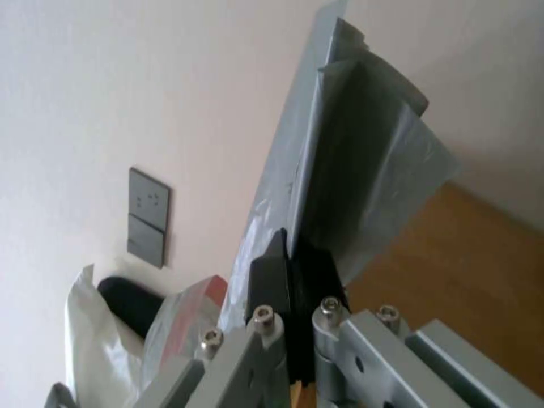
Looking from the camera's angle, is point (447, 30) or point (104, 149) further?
point (104, 149)

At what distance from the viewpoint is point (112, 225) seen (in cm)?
64.2

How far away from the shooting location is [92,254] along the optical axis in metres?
0.697

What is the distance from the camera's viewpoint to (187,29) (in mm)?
424

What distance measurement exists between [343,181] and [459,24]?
337mm

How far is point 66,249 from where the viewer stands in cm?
71.2

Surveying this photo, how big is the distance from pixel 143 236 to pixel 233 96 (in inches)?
13.54

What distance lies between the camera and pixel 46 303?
831mm

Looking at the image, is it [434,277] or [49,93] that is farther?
[49,93]

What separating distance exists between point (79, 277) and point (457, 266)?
2.408ft

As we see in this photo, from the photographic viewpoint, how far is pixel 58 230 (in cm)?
68.7

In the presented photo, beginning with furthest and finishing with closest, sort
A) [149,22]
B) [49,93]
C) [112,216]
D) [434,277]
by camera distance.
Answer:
[112,216] → [49,93] → [149,22] → [434,277]

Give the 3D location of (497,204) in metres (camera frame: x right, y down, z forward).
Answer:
(0.360, -0.002, 0.439)

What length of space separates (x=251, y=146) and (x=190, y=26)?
0.169m

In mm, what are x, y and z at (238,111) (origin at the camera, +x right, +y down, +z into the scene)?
(-57, -119, 462)

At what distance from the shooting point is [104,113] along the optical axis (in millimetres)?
520

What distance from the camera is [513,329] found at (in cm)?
26.7

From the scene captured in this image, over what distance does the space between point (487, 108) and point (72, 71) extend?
2.228 ft

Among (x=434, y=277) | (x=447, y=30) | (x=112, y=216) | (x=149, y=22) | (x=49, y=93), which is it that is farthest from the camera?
(x=112, y=216)

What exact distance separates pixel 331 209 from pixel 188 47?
0.388m

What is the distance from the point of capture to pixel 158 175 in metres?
0.555

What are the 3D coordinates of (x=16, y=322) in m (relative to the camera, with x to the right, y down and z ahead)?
(-0.845, 0.287, 0.907)

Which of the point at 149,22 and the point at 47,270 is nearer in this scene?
the point at 149,22
